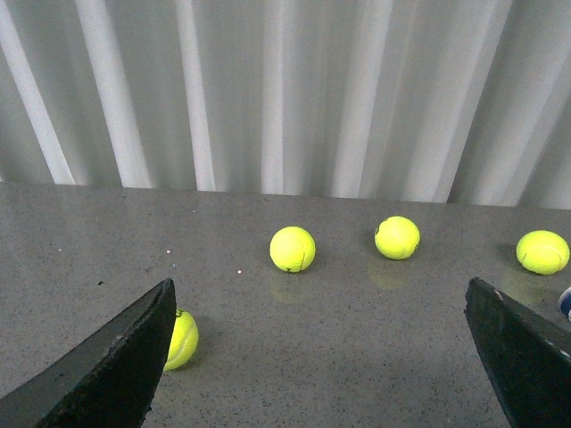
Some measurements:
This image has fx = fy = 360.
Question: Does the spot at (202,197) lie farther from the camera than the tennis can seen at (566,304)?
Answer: Yes.

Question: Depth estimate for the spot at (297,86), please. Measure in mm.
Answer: 630 millimeters.

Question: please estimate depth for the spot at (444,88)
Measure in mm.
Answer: 627 millimeters.

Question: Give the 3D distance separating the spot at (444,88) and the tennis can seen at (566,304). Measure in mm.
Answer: 391 millimeters.

